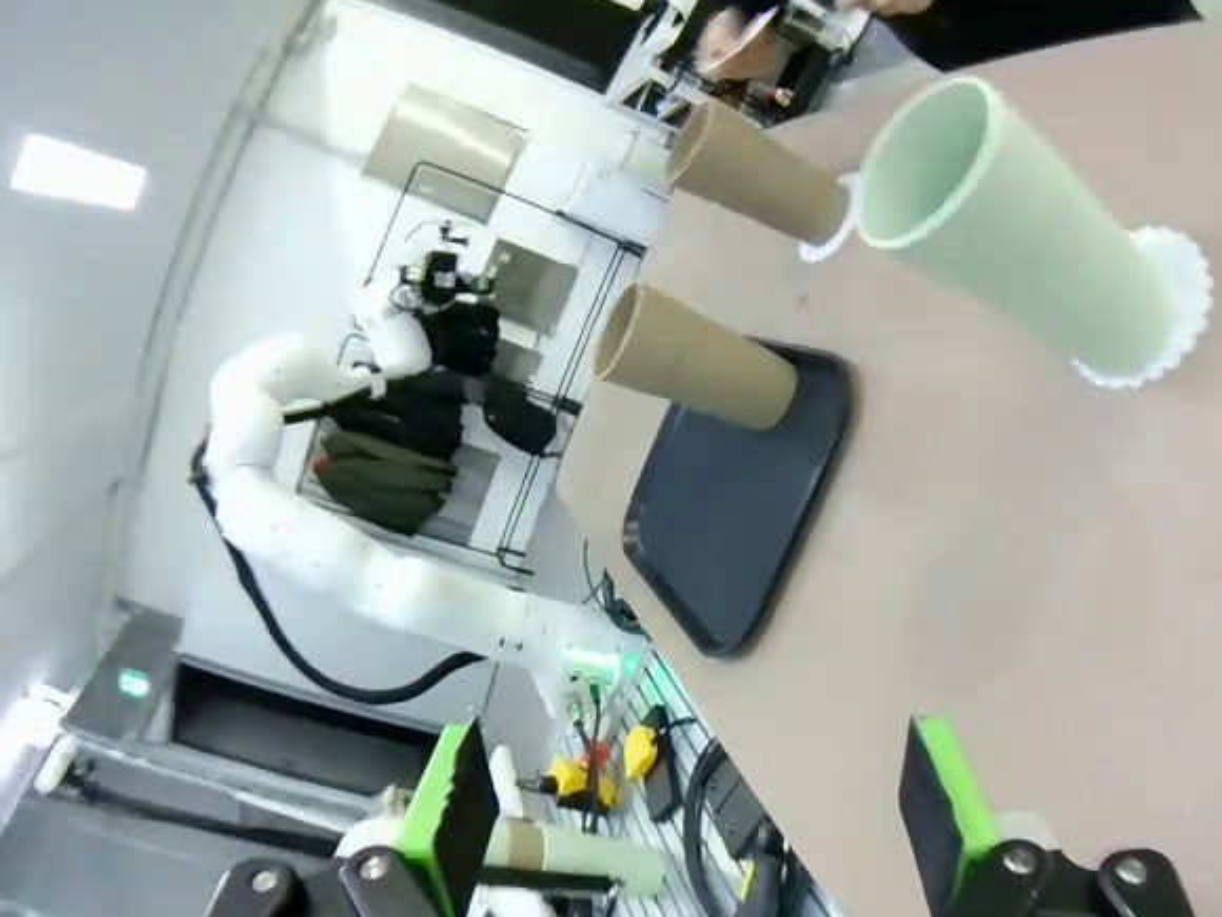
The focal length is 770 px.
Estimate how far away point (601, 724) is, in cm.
107.9
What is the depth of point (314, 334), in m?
3.874
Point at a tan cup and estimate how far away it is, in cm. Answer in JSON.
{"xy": [662, 350], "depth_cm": 57.6}
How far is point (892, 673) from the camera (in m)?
0.439
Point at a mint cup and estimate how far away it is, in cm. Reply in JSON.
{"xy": [972, 199], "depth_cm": 25.2}
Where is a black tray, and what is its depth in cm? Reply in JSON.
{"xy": [727, 494], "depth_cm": 69.5}
